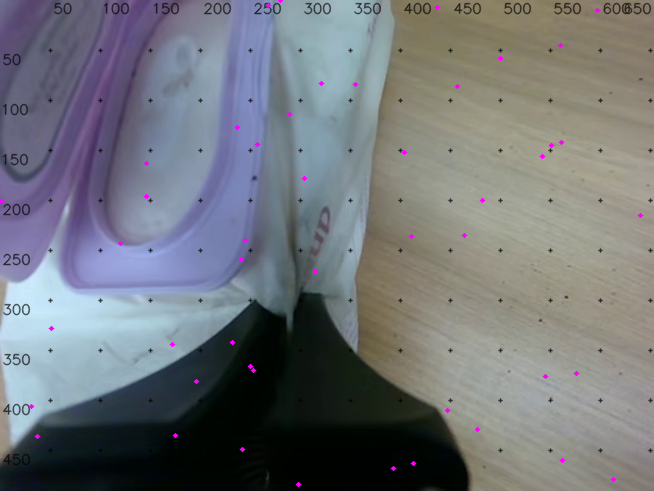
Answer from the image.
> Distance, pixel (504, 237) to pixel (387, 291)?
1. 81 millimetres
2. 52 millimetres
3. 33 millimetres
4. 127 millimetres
2
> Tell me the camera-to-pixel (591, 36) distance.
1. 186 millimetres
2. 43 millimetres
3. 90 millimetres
1
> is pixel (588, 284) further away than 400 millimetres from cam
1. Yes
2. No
2
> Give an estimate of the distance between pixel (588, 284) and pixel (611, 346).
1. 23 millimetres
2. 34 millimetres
1
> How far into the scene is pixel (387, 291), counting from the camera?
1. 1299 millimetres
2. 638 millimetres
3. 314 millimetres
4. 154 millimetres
4
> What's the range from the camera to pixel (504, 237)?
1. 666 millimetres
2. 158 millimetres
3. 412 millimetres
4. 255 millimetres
2
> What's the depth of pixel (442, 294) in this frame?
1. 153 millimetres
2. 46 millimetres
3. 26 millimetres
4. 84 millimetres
1
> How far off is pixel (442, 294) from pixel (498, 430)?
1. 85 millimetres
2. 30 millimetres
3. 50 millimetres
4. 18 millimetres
3
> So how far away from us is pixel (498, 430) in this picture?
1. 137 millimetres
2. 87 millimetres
1
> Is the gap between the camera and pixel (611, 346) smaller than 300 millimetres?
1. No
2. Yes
2
